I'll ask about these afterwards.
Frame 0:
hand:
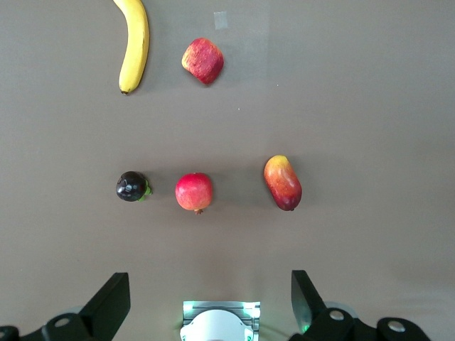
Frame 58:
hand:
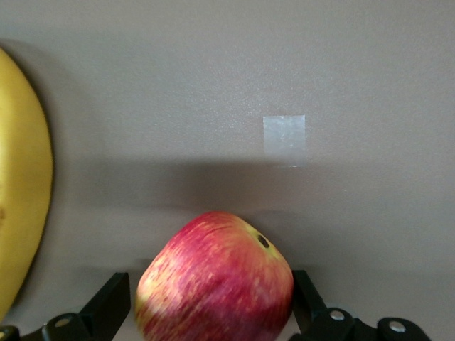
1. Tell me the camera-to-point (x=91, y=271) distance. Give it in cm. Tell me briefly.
Looks like 16.7 centimeters.
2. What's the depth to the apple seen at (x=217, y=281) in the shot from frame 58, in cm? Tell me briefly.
It's roughly 11.3 centimeters from the lens.
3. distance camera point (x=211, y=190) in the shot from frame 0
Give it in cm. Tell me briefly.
Looks like 57.4 centimeters.
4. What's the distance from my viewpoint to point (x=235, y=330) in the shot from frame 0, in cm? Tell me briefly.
Depth: 67.5 centimeters.
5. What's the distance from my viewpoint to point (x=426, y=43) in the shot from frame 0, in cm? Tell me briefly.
52.7 centimeters, roughly.
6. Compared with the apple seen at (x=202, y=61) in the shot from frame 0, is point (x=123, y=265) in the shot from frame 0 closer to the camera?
No
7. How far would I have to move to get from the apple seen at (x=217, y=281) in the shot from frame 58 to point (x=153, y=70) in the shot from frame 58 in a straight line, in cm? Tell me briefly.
roughly 11.6 centimeters
